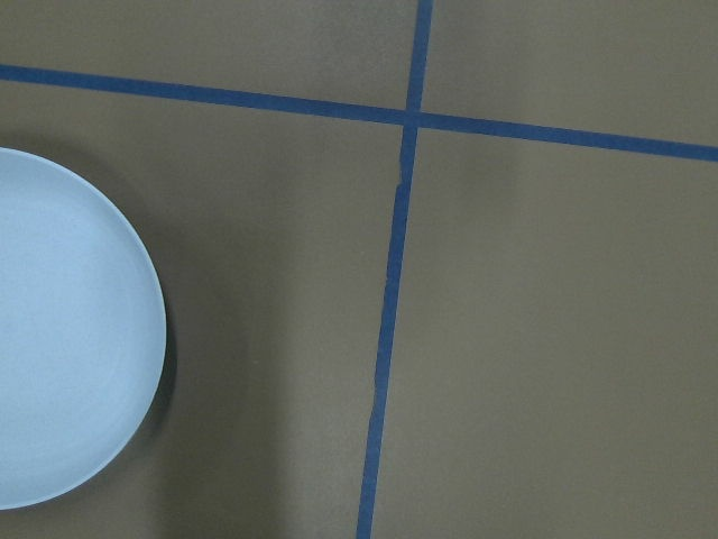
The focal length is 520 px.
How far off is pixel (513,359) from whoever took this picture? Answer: Roughly 0.359 metres.
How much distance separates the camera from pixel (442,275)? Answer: Roughly 0.355 metres.
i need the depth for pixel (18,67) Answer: Roughly 0.344 metres.
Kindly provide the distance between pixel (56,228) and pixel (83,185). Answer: Roughly 0.045 metres.
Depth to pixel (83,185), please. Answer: Roughly 0.321 metres.
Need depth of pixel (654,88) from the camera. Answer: Roughly 0.354 metres.
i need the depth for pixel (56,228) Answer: Roughly 0.344 metres.
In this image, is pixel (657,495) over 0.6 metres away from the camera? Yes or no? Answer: No.
